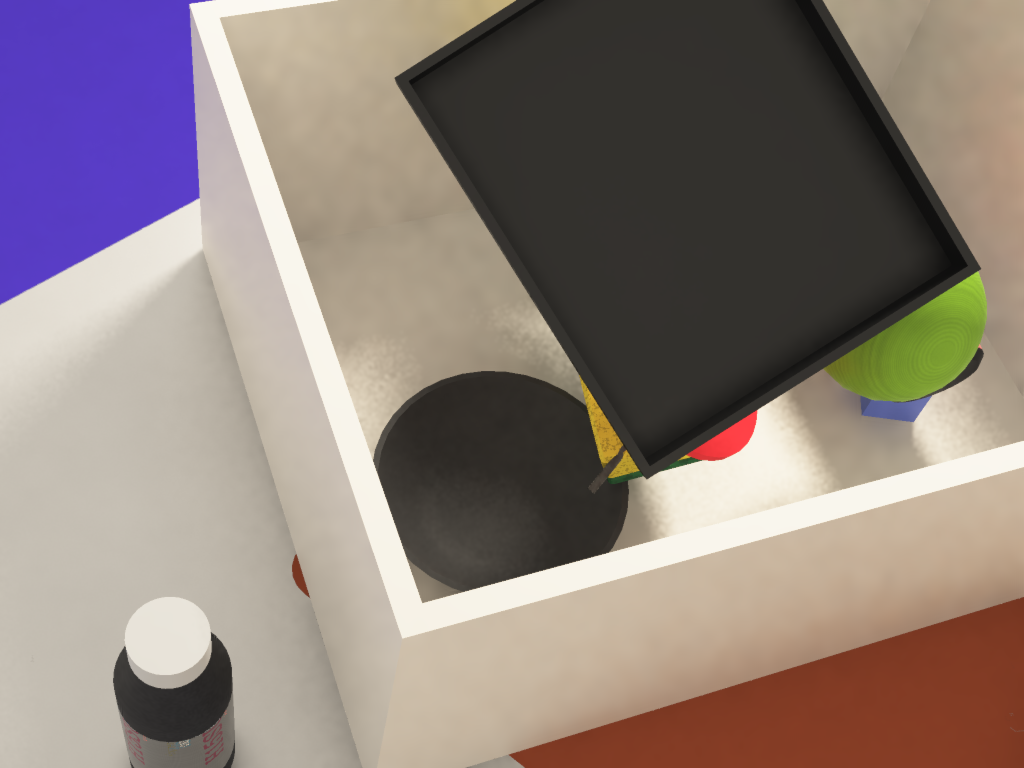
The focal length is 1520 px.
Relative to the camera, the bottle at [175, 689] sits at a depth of 54.9 cm.
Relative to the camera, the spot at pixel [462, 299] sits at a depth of 78.7 cm.
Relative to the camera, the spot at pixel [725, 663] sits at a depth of 66.0 cm.
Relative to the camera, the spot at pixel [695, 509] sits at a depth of 73.9 cm.
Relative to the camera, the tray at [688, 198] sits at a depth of 60.9 cm.
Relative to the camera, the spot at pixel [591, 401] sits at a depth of 69.6 cm.
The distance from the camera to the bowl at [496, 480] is 72.8 cm.
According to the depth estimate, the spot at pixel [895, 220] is 61.3 cm from the camera.
